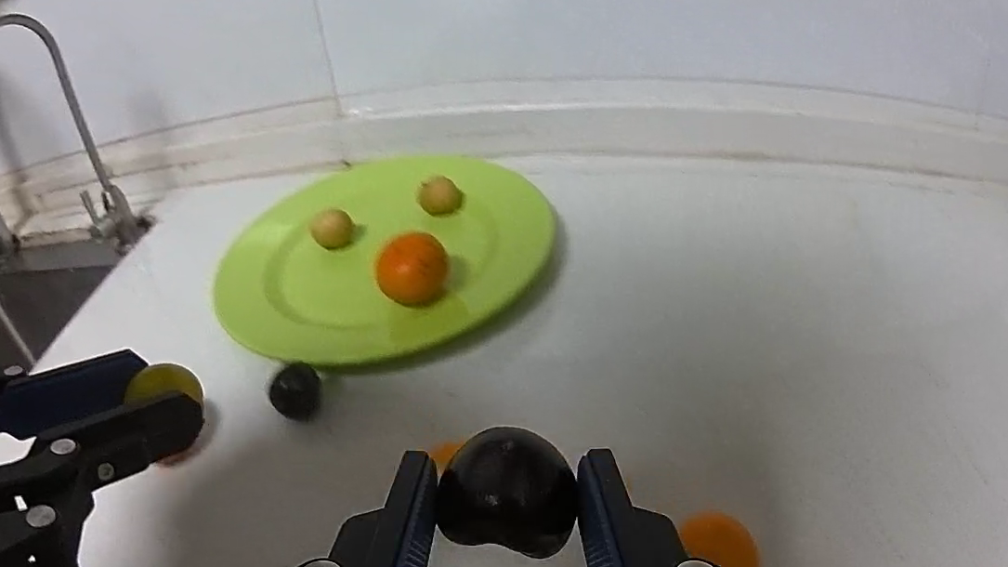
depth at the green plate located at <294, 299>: 33.2 cm
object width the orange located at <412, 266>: 3.9 cm
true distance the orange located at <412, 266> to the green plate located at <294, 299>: 8.9 cm
